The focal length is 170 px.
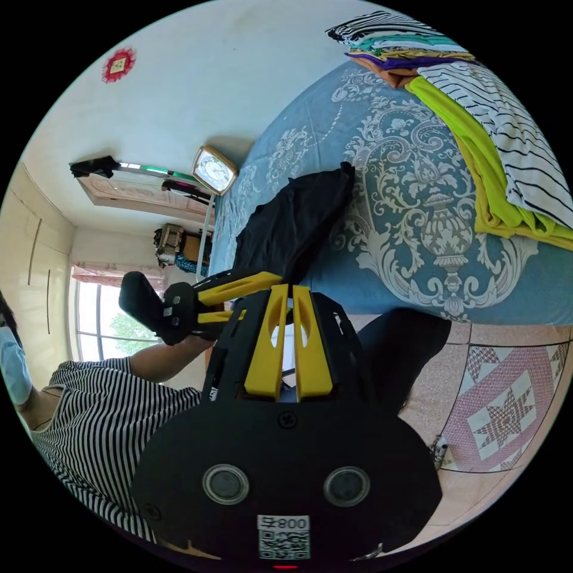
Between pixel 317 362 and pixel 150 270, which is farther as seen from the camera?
pixel 150 270

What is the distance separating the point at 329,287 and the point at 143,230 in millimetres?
3803

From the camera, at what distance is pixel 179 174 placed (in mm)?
1225

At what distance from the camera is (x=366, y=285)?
275mm

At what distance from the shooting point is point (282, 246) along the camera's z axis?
1.620 feet

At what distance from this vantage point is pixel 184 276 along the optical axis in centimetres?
325.1

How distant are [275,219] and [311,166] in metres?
0.216

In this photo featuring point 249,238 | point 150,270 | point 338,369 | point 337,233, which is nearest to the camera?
point 338,369

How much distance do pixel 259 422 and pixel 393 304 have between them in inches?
10.71

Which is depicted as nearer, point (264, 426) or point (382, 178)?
point (264, 426)

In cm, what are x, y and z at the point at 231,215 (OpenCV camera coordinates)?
(-41.6, -54.6, 109.3)

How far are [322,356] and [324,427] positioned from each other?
0.033 meters

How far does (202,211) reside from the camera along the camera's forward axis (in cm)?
227.2

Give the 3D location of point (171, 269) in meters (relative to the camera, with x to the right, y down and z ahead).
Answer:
(-2.531, -0.467, 3.060)

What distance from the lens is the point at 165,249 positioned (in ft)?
7.582

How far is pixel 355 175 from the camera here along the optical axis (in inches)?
12.19

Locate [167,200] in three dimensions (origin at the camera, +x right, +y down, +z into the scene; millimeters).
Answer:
(-1706, -1265, 1780)

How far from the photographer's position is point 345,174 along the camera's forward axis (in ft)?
0.991

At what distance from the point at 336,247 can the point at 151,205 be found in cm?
292.0

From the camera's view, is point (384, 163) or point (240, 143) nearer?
point (384, 163)

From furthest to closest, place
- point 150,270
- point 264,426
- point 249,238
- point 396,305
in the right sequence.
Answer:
point 150,270, point 249,238, point 396,305, point 264,426

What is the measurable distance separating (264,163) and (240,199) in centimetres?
30.4

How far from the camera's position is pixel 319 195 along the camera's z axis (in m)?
0.380
